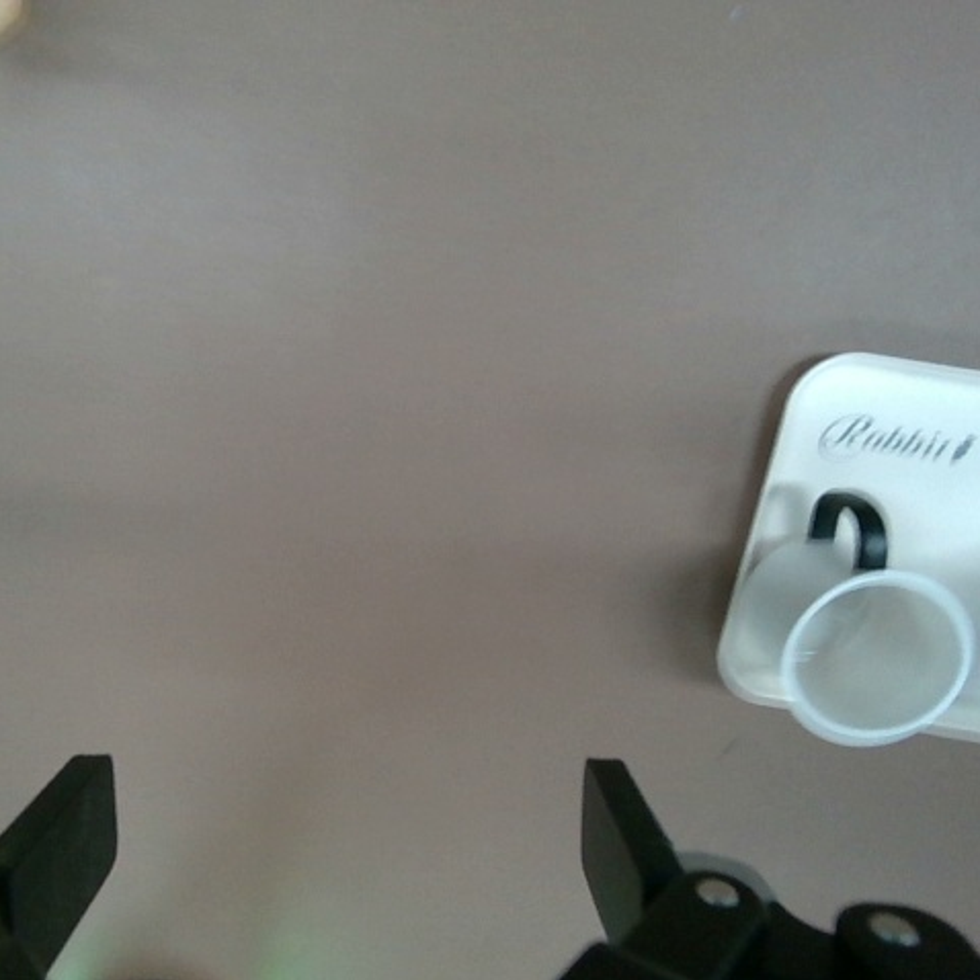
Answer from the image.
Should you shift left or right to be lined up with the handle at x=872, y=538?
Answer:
right
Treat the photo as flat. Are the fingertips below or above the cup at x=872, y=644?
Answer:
below
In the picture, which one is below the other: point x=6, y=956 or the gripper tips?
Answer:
point x=6, y=956
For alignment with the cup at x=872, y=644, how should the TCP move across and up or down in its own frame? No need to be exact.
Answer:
right: 30 cm, down: 6 cm
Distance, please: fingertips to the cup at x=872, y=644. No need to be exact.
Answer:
45 cm
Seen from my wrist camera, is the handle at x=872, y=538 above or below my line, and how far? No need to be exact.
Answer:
up: 2 cm
